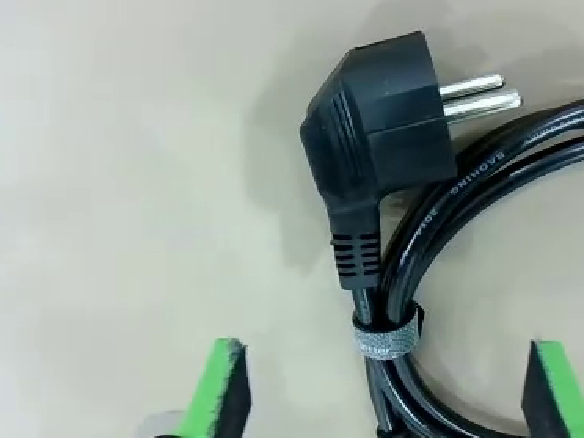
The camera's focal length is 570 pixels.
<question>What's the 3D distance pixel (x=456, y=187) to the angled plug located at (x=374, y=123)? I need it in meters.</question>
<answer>Around 0.038 m.</answer>
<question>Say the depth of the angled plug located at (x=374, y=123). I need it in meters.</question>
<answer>That's 0.122 m.</answer>
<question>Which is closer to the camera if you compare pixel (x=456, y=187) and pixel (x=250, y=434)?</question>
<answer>Pixel (x=456, y=187) is in front.</answer>
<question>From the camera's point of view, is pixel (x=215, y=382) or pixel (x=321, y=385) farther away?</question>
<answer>Pixel (x=321, y=385), by depth.</answer>
